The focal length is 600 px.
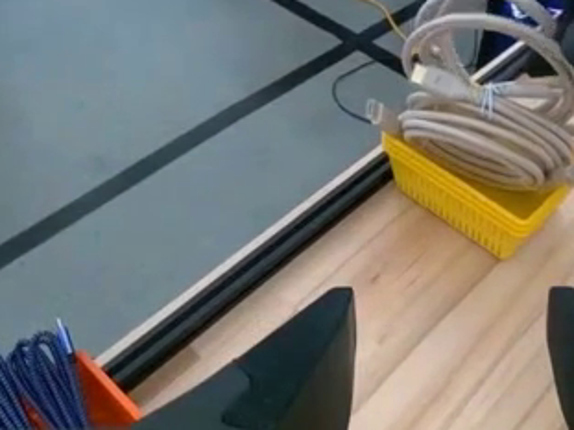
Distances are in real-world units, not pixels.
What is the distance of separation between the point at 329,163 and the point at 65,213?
2.434 feet

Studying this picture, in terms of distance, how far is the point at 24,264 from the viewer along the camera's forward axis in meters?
1.67

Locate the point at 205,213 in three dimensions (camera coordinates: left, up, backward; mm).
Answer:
(214, 5, -1730)

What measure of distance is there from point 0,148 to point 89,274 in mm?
609

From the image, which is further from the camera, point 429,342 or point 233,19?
point 233,19

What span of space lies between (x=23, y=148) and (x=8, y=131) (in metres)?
0.10

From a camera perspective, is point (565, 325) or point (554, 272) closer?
point (565, 325)

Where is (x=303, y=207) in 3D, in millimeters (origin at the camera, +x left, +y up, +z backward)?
(-17, 6, -541)

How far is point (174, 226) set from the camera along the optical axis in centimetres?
170.9

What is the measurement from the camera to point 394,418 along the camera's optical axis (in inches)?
16.48

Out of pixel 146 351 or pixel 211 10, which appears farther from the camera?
pixel 211 10

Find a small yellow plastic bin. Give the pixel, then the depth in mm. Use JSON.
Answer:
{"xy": [488, 200], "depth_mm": 453}

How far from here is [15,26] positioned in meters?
2.44

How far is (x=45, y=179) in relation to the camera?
73.86 inches

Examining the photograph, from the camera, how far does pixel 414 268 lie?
1.636 ft

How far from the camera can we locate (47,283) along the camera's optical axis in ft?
5.32

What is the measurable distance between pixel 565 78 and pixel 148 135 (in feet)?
5.57

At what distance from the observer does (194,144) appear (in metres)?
1.92
